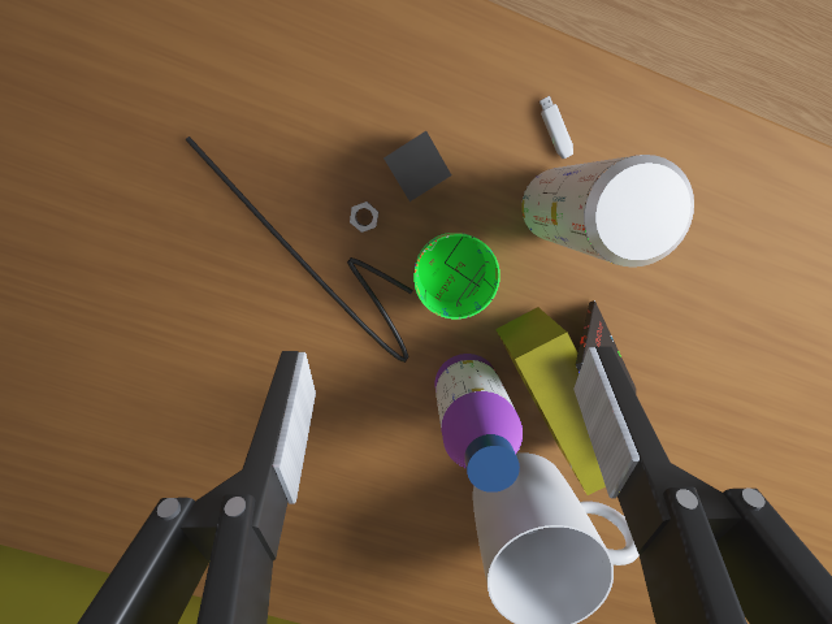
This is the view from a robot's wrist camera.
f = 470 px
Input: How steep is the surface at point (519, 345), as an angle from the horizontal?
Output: 90°.
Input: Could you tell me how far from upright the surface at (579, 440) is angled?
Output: 90°.
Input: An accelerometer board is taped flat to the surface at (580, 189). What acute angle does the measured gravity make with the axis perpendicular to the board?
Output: 90°.
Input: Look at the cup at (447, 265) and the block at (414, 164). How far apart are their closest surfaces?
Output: 30 millimeters.
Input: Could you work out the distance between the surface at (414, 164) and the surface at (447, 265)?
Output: 81 millimeters.
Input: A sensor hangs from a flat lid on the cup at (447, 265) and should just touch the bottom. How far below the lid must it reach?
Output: 36 millimeters.
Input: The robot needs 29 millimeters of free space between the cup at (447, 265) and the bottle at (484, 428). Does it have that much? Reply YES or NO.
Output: YES.
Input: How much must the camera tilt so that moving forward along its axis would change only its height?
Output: 15°.
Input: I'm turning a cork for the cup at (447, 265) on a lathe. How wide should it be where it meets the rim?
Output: 57 millimeters.
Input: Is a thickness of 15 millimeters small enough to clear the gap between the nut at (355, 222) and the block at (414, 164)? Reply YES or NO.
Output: YES.
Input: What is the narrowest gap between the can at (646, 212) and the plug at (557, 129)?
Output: 6 millimeters.
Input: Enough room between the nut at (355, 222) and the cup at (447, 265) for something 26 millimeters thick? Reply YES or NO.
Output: YES.
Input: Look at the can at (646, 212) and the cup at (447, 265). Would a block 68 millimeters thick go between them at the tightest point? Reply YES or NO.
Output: NO.
